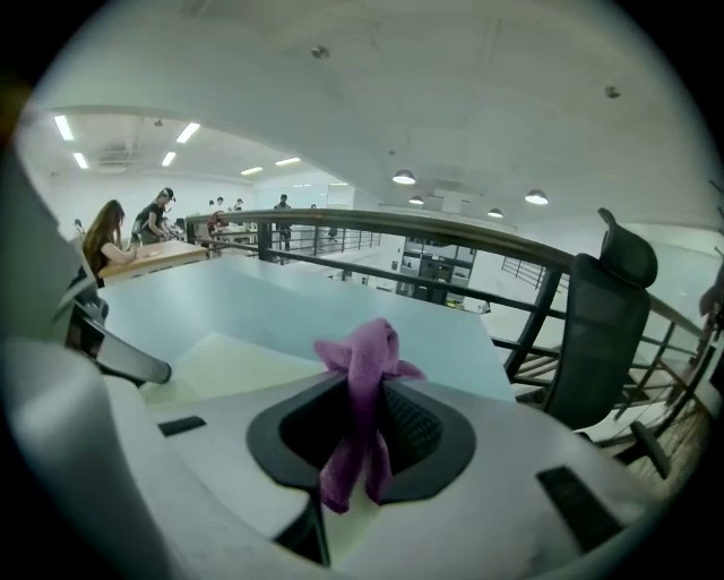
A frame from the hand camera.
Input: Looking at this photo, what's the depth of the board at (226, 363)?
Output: 0.152m or so.
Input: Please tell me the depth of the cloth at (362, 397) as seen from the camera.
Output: Roughly 0.089m.
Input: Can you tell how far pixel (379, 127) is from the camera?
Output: Roughly 2.694m.
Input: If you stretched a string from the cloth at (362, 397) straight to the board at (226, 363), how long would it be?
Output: roughly 0.167m
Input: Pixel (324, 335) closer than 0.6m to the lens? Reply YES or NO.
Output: YES
